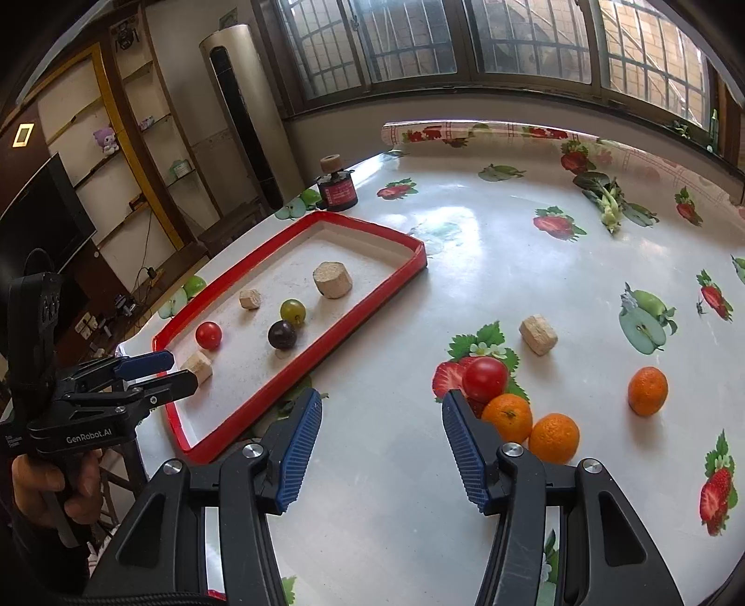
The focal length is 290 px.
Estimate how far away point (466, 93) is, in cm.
96.3
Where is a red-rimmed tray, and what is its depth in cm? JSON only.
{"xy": [381, 257], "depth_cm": 32.4}
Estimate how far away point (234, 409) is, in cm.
22.7
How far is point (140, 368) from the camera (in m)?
0.178
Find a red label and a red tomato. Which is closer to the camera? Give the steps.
Red label: pixel (342, 192), depth ≈ 42.4 cm
Red tomato: pixel (487, 375), depth ≈ 17.6 cm
Compare the depths: 17.6 < 42.4
Closer to the camera: red tomato
